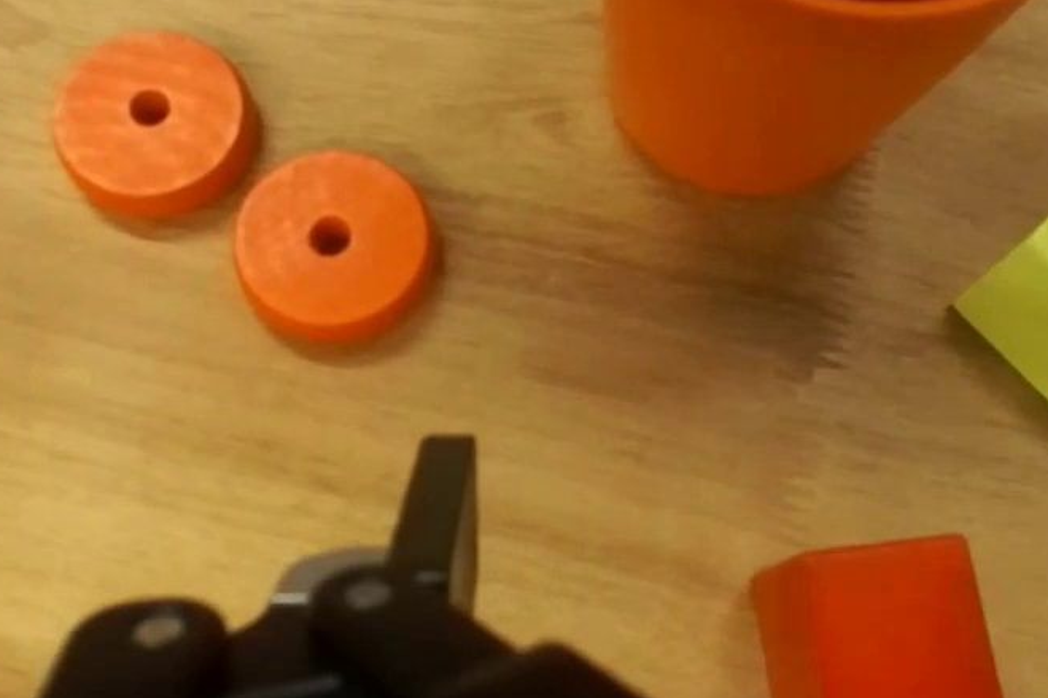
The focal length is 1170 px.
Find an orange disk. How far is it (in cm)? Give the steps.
Location: (156, 118)
Opposite edges: (64, 164), (241, 85)
Size in the image = sqrt((241 - 64)^2 + (164 - 85)^2) = 194 px
True size: about 3.6 cm
Distance from the camera = focal length * true size / size in the image = 1170 * 3.6 / 194 = 21.7 cm
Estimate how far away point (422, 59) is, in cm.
23.9
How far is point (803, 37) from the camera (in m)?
0.16
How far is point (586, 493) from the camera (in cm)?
21.6
